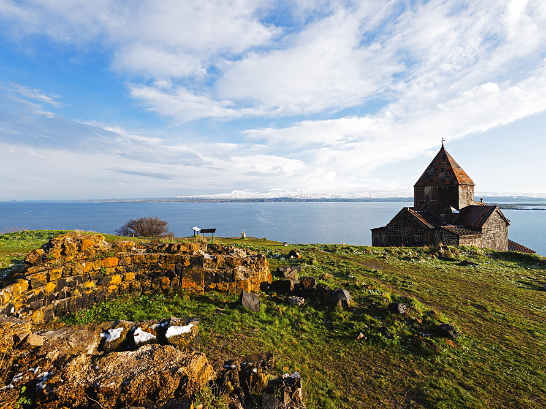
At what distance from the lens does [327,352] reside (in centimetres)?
651

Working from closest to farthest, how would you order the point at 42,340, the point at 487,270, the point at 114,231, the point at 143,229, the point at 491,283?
1. the point at 42,340
2. the point at 491,283
3. the point at 487,270
4. the point at 143,229
5. the point at 114,231

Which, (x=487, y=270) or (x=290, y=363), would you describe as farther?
(x=487, y=270)

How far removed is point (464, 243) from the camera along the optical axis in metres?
24.6

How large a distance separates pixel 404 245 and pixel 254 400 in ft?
87.8

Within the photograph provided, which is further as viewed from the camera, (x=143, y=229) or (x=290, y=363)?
(x=143, y=229)

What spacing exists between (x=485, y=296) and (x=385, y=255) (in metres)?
8.29

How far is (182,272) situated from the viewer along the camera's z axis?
31.7 ft

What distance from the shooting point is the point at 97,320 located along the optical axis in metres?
7.20

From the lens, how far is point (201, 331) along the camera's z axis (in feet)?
22.3

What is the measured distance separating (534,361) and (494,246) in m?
26.3

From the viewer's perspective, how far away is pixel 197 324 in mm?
5905

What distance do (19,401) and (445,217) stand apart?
109ft

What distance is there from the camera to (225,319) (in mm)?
7559

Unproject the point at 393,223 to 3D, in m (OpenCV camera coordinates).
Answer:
(12.91, 2.07, 27.70)

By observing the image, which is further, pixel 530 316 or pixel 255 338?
pixel 530 316

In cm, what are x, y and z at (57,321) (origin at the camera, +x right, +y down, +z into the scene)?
(-595, 324, 714)

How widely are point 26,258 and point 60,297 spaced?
6.70 feet

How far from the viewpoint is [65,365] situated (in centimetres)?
402

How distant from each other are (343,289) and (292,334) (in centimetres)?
379

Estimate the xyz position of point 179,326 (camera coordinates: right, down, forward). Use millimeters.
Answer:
(-2043, 2694, 5675)

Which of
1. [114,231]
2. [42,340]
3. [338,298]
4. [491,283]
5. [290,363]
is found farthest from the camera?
[114,231]

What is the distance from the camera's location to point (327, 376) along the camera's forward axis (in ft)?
18.6
